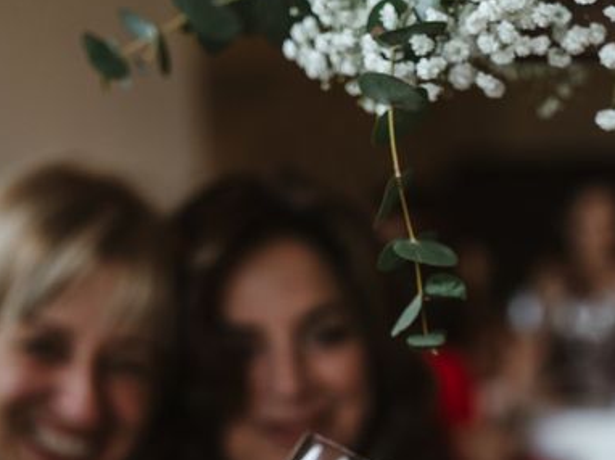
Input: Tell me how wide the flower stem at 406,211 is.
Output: 0.1 inches
